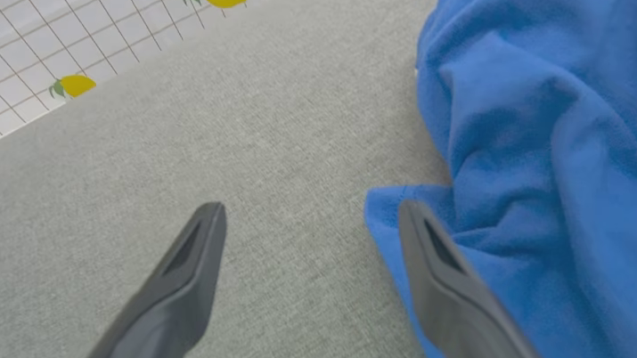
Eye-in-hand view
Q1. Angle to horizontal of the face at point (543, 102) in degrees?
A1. 55

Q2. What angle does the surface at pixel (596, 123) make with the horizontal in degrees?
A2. 65

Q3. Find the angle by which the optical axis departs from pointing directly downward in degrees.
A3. 44

